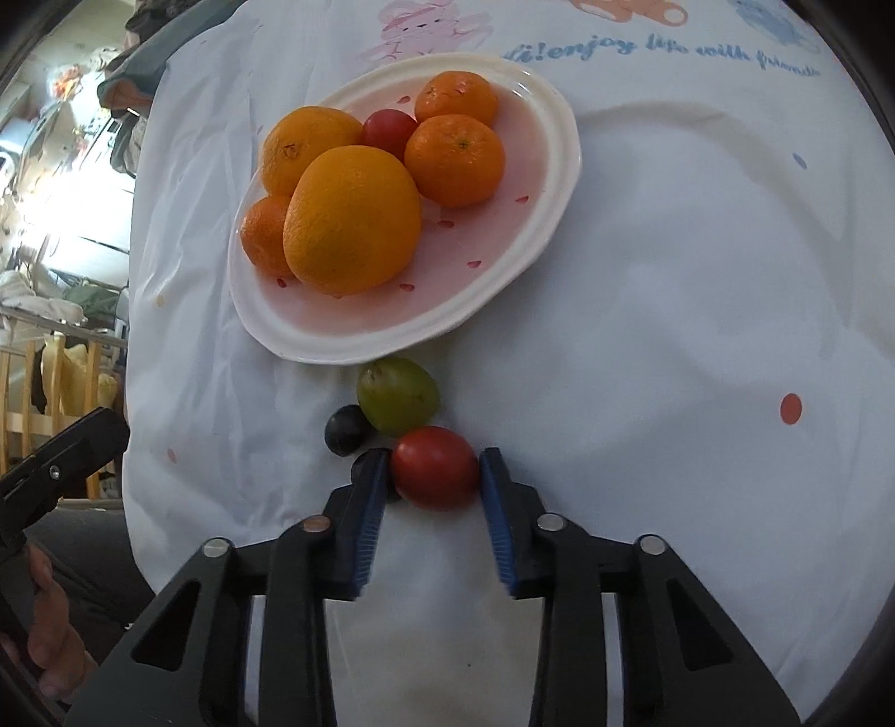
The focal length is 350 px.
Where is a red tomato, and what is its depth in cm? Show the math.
Position in the image: (433, 463)
Edges: (434, 426), (434, 510)
Span in pixels = 510 − 426 = 84 px
Physical span ≈ 2.9 cm
Depth = focal length × physical span / span in pixels = 350 × 2.9 / 84 = 12.1 cm
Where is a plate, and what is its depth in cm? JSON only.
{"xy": [474, 251], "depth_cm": 13.7}
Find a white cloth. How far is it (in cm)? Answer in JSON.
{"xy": [716, 271], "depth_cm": 9.1}
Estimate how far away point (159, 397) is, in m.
0.196
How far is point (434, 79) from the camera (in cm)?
12.8
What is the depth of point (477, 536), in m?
0.116
